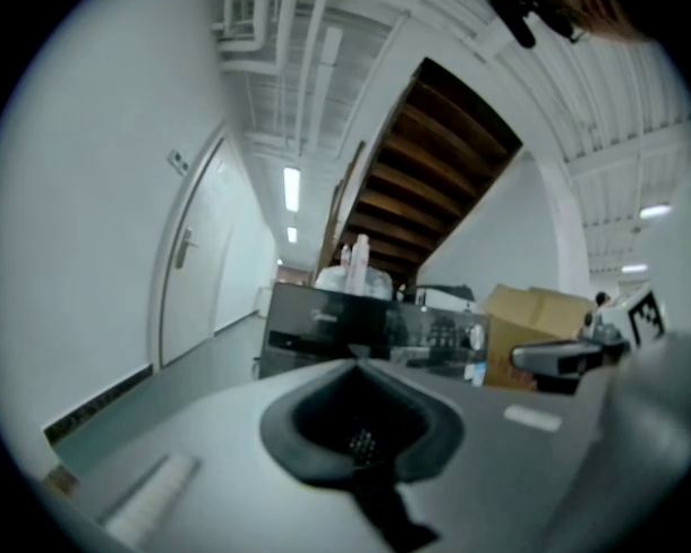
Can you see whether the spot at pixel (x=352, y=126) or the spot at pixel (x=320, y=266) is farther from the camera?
The spot at pixel (x=320, y=266).
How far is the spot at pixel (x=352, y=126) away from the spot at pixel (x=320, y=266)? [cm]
151 centimetres.
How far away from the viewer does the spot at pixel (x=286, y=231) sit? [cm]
397 centimetres.
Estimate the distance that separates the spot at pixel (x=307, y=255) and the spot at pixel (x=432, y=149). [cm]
355 centimetres.
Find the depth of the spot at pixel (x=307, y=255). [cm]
425 centimetres.
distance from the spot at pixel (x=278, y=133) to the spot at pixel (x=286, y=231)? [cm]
264 centimetres.
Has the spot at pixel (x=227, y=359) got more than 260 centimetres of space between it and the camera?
No.
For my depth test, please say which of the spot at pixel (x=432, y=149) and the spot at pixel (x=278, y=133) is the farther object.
The spot at pixel (x=278, y=133).
